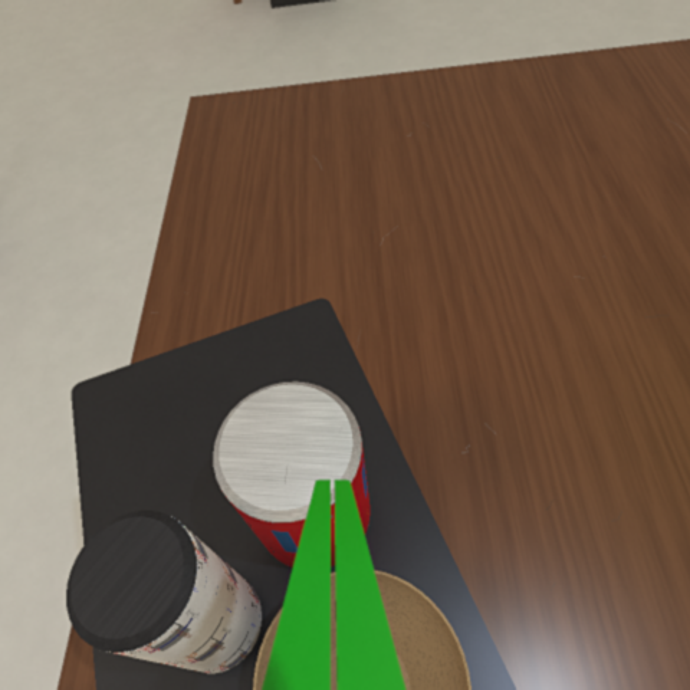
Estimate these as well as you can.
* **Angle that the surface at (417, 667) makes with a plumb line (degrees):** 39
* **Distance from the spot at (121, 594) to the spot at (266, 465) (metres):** 0.08
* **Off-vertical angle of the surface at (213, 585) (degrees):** 0
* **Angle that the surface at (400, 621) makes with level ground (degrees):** 55
